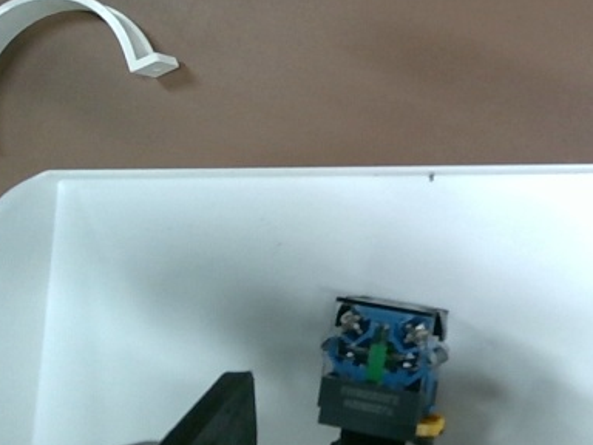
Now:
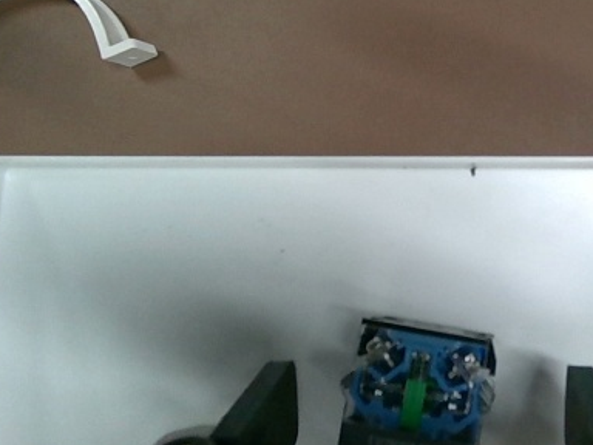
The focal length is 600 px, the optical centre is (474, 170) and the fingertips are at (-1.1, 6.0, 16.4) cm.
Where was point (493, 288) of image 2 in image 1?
[448, 272]
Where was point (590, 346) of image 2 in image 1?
[527, 319]
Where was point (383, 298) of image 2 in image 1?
[360, 281]
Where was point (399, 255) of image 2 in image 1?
[372, 247]
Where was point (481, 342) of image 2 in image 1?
[430, 315]
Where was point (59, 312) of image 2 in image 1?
[104, 295]
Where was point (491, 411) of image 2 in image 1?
[442, 369]
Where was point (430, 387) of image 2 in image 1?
[389, 350]
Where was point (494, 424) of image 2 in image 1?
[447, 379]
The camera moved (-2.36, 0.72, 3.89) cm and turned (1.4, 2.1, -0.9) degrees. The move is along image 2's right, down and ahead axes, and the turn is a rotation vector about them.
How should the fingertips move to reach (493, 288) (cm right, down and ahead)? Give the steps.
Match in image 1: (448, 272)
Lens distortion: small
With the camera's turn undone = (448, 272) rotated by (-1.4, -2.1, 0.9) degrees = (424, 287)
Parallax in x = 424 - 493 = -69 px
Pixels from centre = 424 - 474 = -50 px
Depth = (focal length × move right - pixels from centre × move ahead) / parallax = (600 × (-2.36) - (-50) × 3.89) / (-69) = (-1416 - (-194.5)) / (-69) = -1221.5 / (-69) = 17.7 cm
Right of the camera = (x - centre x) × depth / focal length = (493 - 474) × 17.7 / 600 = 0.6 cm
Down from the camera = (y - centre y) × depth / focal length = (288 - 170) × 17.7 / 600 = 3.5 cm
From the fingertips = (right, down, depth) - fingertips = (0.6, 3.5, 17.7) - (-1.1, 6.0, 16.4) = (1.7, -2.5, 1.3) cm
Would the fingertips close on that exact spot? no
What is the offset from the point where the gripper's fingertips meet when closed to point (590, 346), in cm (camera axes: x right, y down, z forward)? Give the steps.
Match in image 1: (527, 319)
Lens distortion: small
With the camera's turn undone = (527, 319) rotated by (-1.4, -2.1, 0.9) degrees = (503, 335)
Parallax in x = 503 - 590 = -87 px
Pixels from centre = 503 - 474 = 29 px
Depth = (focal length × move right - pixels from centre × move ahead) / parallax = (600 × (-2.36) - 29 × 3.89) / (-87) = (-1416 - 112.81) / (-87) = -1528.81 / (-87) = 17.6 cm
Right of the camera = (x - centre x) × depth / focal length = (590 - 474) × 17.6 / 600 = 3.4 cm
Down from the camera = (y - centre y) × depth / focal length = (346 - 170) × 17.6 / 600 = 5.2 cm
From the fingertips = (right, down, depth) - fingertips = (3.4, 5.2, 17.6) - (-1.1, 6.0, 16.4) = (4.5, -0.8, 1.2) cm
Would the fingertips close on that exact spot? maybe
